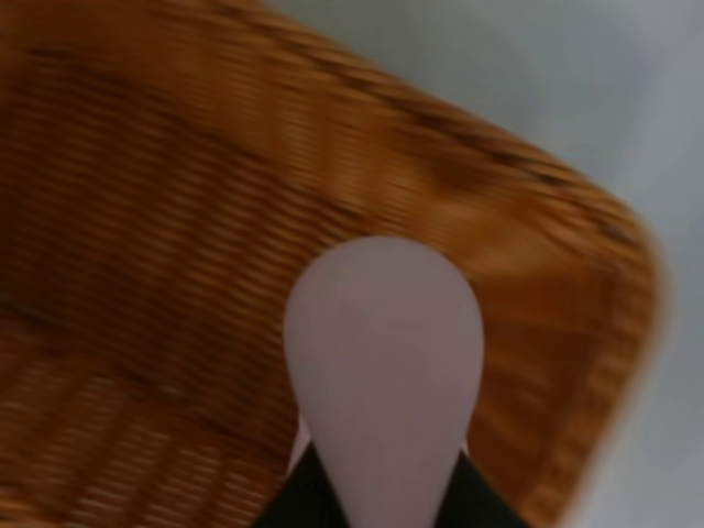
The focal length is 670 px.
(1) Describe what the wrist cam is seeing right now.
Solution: The camera is looking down into a brown woven basket with a braided-looking rim, sitting on a pale grey surface. A smooth, pinkish rounded shape, probably part of the gripper, comes up from the bottom edge with dark parts on either side. The image is dim and a bit blurry.
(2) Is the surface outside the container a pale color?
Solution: Yes, it's pale grey.
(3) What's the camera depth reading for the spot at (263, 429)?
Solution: 0.314 m
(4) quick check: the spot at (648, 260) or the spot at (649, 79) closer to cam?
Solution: The spot at (648, 260)
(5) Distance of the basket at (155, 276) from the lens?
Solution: 0.313 m
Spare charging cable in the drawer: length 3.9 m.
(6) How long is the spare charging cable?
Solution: The spare charging cable is 3.9 m long.
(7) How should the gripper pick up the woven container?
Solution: Pinch it gently by the rim and lift slowly so the weave doesn't bend.
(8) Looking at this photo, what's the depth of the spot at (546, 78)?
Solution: 0.330 m
